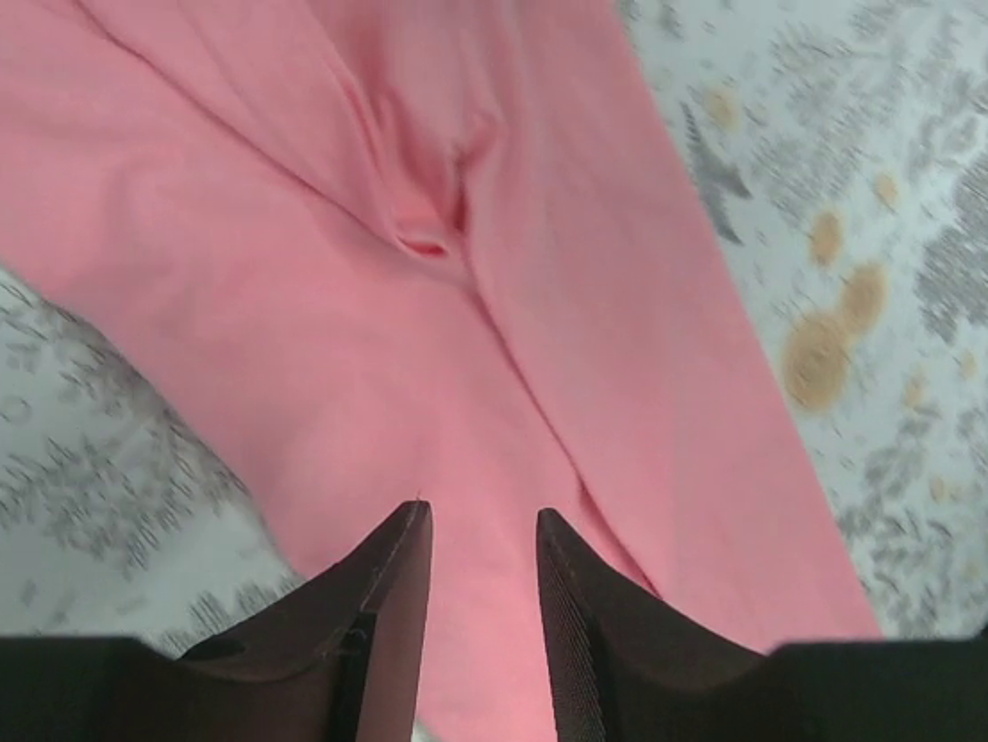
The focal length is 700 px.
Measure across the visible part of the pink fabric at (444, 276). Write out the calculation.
Actual span ≈ 19.6 cm
Edge pixels: (238, 472), (646, 87)
Span in the image = √((646 − 238)² + (472 − 87)²) = 561 px
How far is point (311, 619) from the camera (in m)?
0.086
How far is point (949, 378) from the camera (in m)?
0.369
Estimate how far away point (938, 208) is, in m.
0.342
